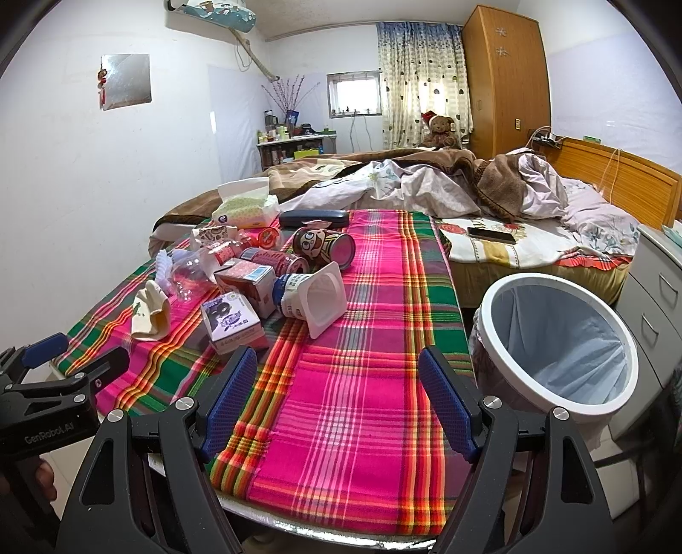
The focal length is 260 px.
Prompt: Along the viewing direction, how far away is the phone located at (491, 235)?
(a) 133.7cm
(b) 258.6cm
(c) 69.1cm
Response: c

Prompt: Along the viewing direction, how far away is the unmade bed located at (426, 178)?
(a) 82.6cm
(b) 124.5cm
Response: a

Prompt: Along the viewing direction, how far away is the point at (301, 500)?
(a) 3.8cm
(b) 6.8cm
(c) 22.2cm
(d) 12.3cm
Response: d

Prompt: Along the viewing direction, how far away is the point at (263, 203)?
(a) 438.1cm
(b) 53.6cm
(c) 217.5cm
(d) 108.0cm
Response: b

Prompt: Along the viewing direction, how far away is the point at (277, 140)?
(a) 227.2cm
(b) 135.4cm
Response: a

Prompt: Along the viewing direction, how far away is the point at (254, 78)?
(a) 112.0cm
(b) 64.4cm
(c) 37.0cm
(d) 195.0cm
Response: d

